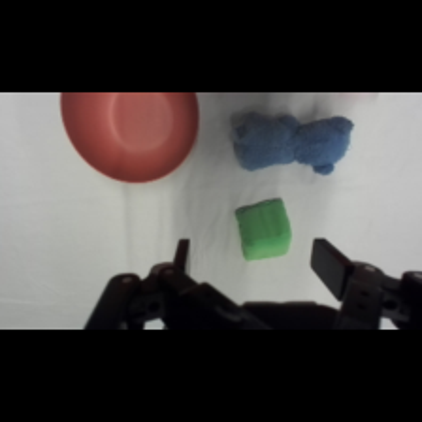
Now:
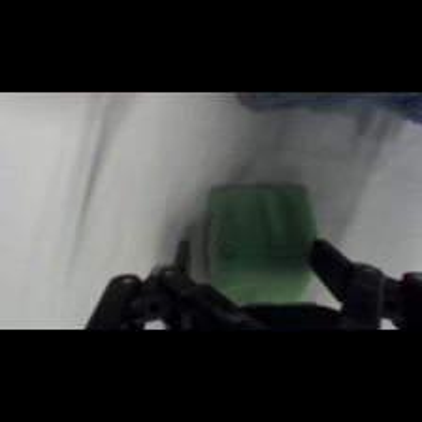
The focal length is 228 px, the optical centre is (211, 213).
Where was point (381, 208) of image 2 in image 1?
[321, 201]
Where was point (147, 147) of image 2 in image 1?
[201, 199]
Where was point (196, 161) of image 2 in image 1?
[225, 200]
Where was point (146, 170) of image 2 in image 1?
[202, 209]
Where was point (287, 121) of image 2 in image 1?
[266, 171]
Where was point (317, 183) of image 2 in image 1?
[286, 196]
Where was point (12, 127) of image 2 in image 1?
[135, 204]
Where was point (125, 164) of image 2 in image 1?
[192, 209]
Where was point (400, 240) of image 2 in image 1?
[333, 213]
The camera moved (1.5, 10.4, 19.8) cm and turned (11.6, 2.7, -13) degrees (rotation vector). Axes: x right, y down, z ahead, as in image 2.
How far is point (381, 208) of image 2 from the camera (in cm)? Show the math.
Same point in image 1: (321, 201)
Lens distortion: small
With the camera's turn undone = (321, 201) rotated by (-11.6, -2.7, 13) degrees = (305, 271)
Disparity in x = 305 - 381 = -76 px
Pixels from centre = 305 - 211 = 94 px
Depth = (focal length * move right - pixels from centre * move ahead) / disparity = (228 * 1.5 - 94 * 19.8) / (-76) = (342 - 1861.2) / (-76) = -1519.2 / (-76) = 20.0 cm
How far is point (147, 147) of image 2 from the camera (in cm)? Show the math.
Same point in image 1: (201, 199)
Lens distortion: small
With the camera's turn undone = (201, 199) rotated by (-11.6, -2.7, 13) degrees = (188, 242)
Disparity in y = 242 - 147 = 95 px
Pixels from centre = 242 - 213 = 29 px
Depth = (focal length * move down - pixels from centre * move ahead) / disparity = (228 * 10.4 - 29 * 19.8) / 95 = (2371.2 - 574.2) / 95 = 1797 / 95 = 18.9 cm
